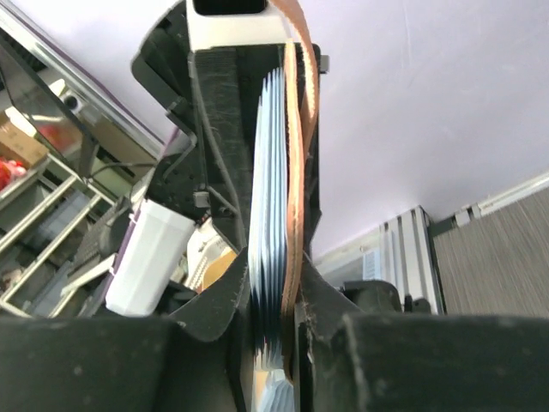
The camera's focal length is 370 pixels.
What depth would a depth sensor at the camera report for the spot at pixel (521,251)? 19.0in.
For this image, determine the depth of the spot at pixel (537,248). 18.4in.
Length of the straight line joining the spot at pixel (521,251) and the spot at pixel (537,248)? 0.8in.
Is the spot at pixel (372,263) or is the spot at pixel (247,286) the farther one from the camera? The spot at pixel (372,263).
